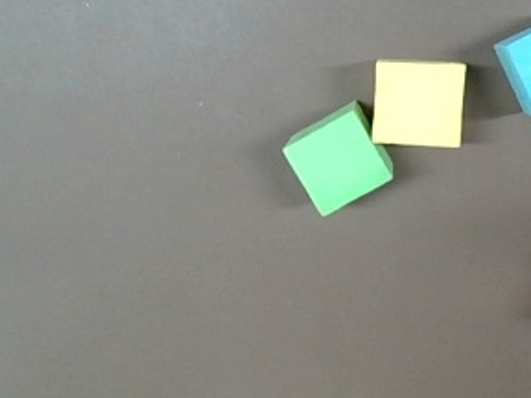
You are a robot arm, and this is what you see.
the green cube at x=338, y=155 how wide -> 0.060 m
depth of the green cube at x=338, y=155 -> 0.526 m
